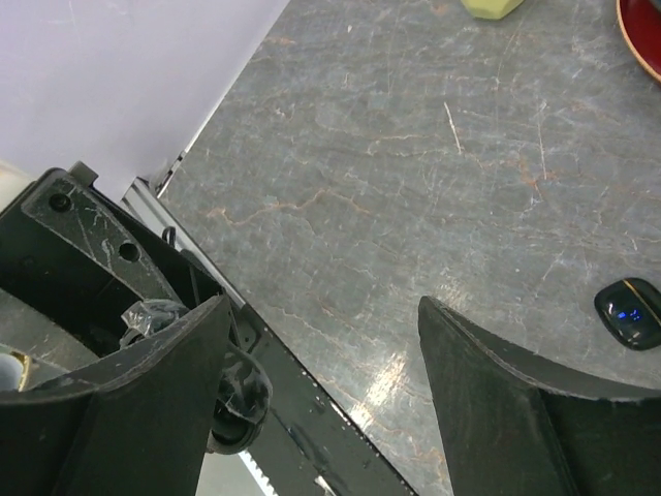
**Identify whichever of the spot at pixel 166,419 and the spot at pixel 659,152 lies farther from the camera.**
spot at pixel 659,152

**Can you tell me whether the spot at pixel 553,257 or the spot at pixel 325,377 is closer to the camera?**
spot at pixel 553,257

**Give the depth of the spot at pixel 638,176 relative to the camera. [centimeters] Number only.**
34.5

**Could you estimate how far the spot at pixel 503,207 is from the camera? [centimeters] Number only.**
39.4

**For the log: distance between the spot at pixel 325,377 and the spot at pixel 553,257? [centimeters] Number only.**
25.6

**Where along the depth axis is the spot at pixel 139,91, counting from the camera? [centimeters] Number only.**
63.7

